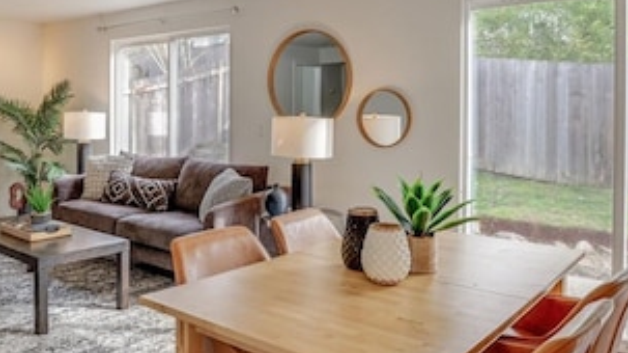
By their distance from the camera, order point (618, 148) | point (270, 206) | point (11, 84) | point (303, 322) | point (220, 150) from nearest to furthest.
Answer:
1. point (303, 322)
2. point (618, 148)
3. point (270, 206)
4. point (220, 150)
5. point (11, 84)

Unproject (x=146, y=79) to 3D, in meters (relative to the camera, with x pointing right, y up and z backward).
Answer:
(-1.86, 1.07, -6.11)

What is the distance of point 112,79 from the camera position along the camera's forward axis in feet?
20.6

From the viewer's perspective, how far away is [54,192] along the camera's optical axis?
17.5 ft

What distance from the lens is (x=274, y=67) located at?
4869mm

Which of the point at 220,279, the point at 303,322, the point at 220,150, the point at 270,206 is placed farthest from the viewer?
the point at 220,150

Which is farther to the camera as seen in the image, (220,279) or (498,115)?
(498,115)

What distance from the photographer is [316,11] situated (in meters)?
4.58

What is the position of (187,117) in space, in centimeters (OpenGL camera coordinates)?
(-131, 61, -576)

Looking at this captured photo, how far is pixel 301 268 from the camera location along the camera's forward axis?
2.25 meters

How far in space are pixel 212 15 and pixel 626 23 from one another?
11.2ft

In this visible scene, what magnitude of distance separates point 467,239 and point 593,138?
1.31 meters

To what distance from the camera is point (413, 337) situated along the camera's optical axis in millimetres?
1625

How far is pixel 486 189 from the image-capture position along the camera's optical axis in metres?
4.00

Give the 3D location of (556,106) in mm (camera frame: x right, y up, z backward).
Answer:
(1475, 444, -3666)

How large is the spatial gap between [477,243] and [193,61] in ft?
12.5

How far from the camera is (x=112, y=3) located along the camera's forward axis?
18.2 ft

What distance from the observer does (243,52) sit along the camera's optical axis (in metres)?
5.10

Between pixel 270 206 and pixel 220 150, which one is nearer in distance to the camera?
pixel 270 206

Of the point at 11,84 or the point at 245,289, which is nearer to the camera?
the point at 245,289

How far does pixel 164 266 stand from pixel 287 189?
3.68 feet

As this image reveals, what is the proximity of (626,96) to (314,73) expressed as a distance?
7.38ft

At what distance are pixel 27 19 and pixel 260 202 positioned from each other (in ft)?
14.4
